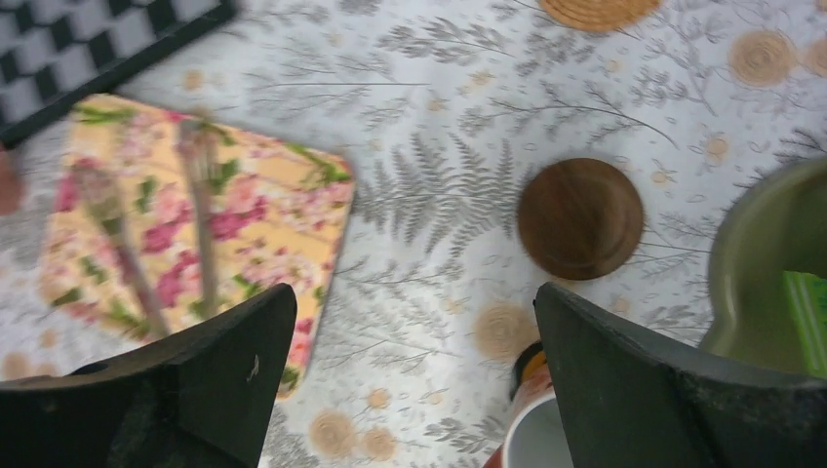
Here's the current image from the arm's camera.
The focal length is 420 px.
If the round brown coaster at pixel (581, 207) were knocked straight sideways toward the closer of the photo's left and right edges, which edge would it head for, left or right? right
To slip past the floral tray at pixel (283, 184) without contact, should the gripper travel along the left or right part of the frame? right
